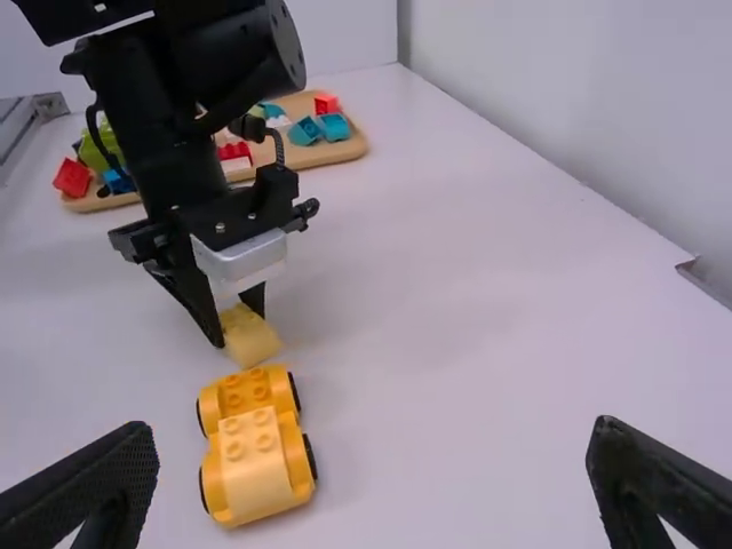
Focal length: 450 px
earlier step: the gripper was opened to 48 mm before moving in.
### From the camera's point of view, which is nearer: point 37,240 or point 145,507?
Point 145,507.

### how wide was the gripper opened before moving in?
48 mm

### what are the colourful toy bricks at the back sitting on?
the colourful bricks are on a wooden tray.

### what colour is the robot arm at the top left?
mostly black

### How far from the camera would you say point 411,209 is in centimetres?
Looks like 48.1 cm.

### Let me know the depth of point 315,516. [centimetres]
24.5 cm.

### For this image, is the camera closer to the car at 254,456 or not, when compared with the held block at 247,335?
Yes

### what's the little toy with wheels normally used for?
it's a toy for kids to roll around and build on with bricks.

